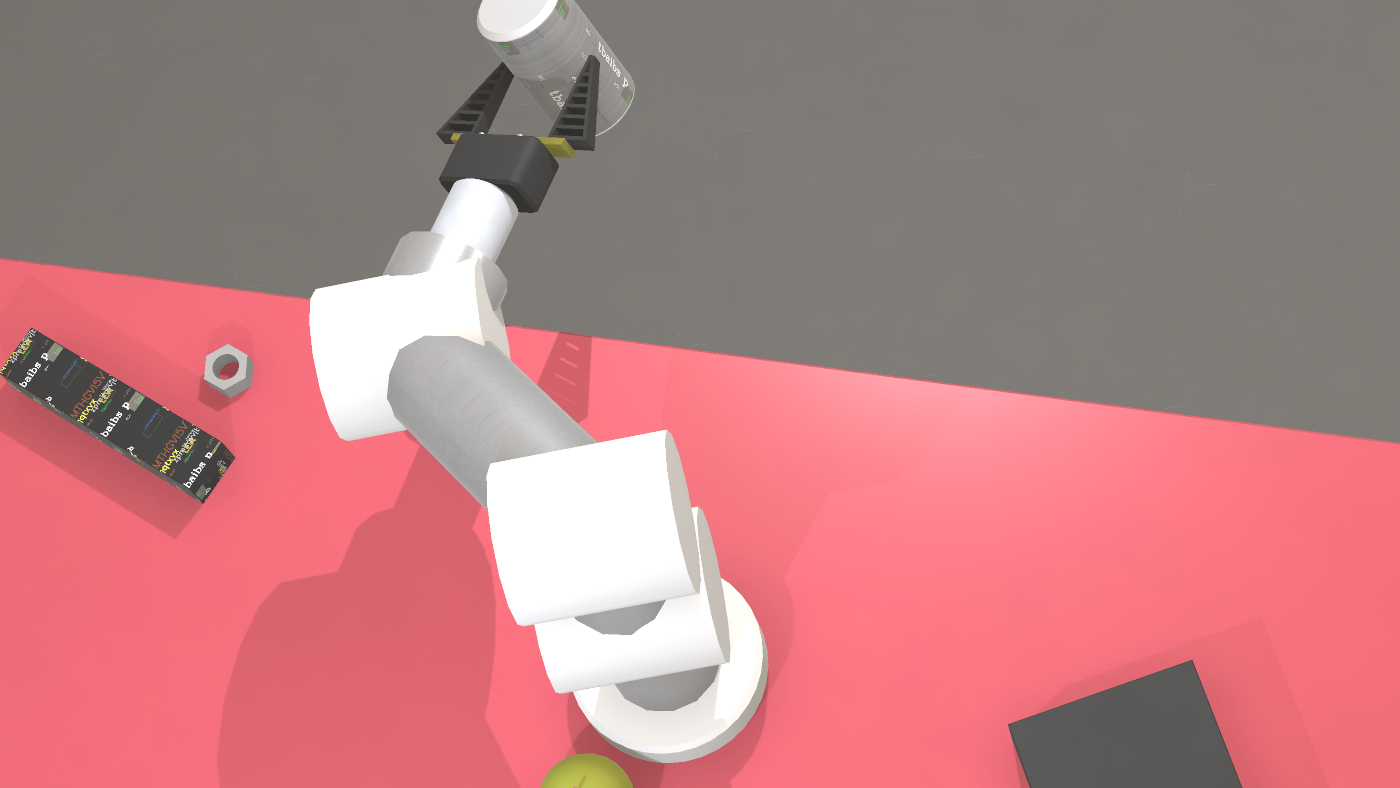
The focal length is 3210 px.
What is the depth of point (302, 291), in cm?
327.8
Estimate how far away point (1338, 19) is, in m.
3.197
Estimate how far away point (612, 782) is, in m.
2.204
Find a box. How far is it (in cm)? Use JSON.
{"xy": [117, 415], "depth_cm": 238.2}
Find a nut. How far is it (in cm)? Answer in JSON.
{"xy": [223, 359], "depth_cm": 241.5}
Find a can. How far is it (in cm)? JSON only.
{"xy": [555, 54], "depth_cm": 224.2}
